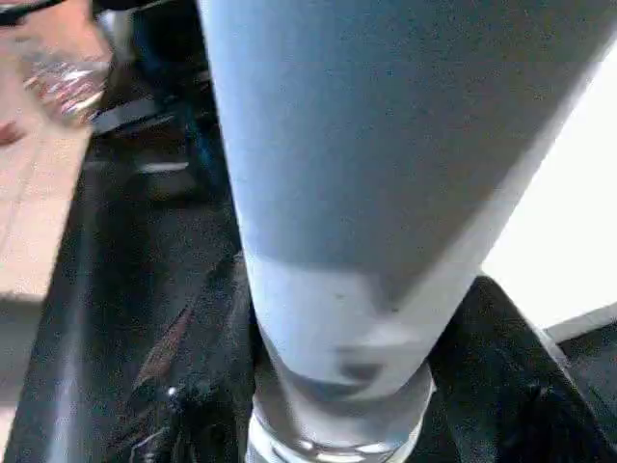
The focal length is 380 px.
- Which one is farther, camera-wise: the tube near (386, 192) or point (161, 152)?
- Point (161, 152).
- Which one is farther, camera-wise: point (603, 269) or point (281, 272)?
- Point (603, 269).
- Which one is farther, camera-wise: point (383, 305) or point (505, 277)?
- Point (505, 277).
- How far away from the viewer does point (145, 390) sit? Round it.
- 0.06 m.
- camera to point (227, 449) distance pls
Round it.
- 0.07 m.
